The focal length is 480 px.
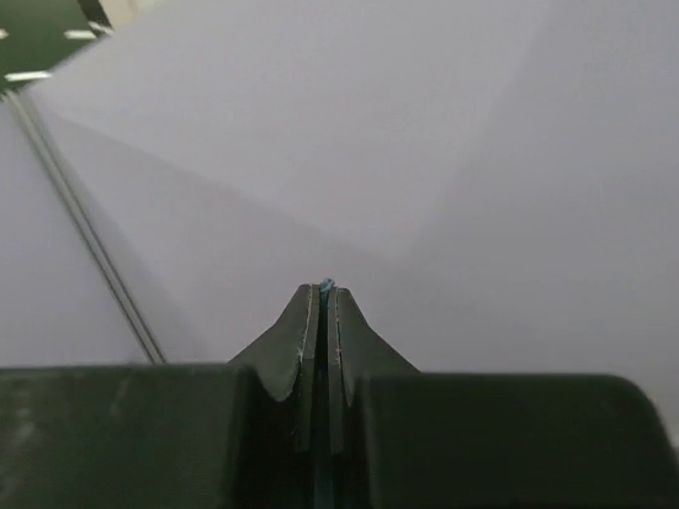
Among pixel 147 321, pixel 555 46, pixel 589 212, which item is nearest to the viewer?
pixel 555 46

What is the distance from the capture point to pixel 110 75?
0.835 metres

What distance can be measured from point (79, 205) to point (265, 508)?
42.73 inches

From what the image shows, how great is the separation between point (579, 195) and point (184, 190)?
25.89 inches

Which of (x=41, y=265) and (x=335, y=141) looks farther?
(x=41, y=265)

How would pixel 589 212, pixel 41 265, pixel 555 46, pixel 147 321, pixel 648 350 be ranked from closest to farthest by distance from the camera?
pixel 555 46, pixel 589 212, pixel 648 350, pixel 41 265, pixel 147 321

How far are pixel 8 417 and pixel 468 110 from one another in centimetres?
68.9

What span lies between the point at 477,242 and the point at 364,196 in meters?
0.188

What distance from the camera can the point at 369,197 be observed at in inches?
30.14

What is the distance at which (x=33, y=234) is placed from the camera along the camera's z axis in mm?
920

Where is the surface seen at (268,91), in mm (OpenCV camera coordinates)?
(-112, -255, 746)

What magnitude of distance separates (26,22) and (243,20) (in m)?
3.132

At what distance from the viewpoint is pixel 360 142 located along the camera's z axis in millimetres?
731

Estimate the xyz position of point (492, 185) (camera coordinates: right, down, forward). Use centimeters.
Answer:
(21.9, -9.9, 69.1)

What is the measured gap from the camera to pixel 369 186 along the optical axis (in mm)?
757

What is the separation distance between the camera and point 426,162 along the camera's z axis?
2.325ft

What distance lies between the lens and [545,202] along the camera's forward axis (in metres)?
0.676

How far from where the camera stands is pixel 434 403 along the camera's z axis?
3.4 centimetres

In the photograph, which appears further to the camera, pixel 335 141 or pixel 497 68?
pixel 335 141

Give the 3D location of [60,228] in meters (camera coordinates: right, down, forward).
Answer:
(-0.568, -0.053, 0.969)

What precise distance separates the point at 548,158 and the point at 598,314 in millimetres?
252

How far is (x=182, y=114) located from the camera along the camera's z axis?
0.816m

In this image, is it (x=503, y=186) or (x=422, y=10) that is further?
(x=503, y=186)
